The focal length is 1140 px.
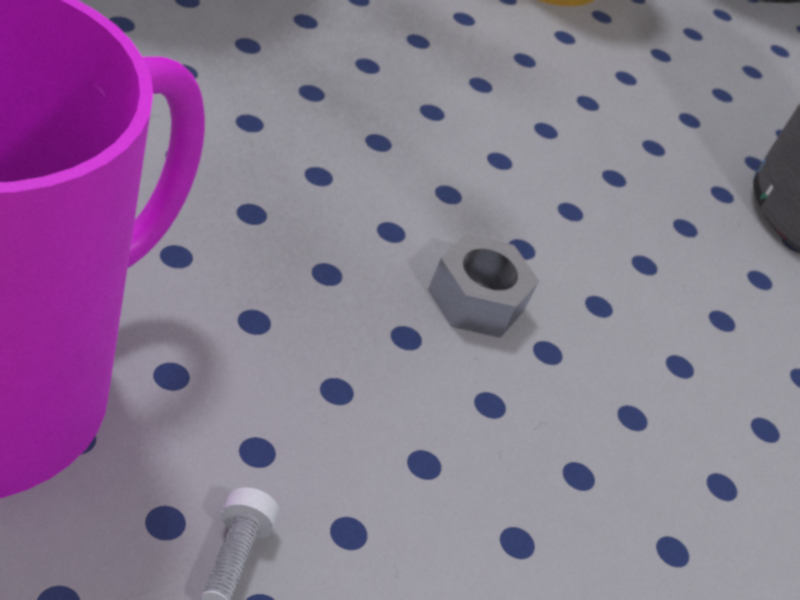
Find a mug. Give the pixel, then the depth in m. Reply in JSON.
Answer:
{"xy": [75, 217], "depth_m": 0.252}

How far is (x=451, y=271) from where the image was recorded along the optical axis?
402mm

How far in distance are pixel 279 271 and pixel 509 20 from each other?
22.9 centimetres

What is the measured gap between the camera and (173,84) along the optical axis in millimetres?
308

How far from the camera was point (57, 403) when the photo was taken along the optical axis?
29.8 cm

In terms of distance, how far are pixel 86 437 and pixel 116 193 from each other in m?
0.095

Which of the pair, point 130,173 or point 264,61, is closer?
point 130,173

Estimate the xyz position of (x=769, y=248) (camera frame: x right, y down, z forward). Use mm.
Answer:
(160, -22, 493)

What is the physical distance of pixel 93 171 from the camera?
0.246 m

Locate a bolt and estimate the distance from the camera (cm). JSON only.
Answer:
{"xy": [244, 527], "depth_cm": 31.5}

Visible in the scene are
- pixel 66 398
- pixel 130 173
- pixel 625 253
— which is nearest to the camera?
pixel 130 173

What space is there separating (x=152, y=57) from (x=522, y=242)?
7.49 inches

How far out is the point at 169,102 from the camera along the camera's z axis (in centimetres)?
31.9

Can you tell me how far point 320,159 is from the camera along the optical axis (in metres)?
0.452

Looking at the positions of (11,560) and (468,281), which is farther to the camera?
(468,281)

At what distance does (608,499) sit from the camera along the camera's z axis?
372 millimetres

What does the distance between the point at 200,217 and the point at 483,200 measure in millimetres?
118

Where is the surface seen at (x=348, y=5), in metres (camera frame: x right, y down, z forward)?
(-0.024, -0.138, 0.535)

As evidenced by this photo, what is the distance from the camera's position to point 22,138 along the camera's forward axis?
0.318m
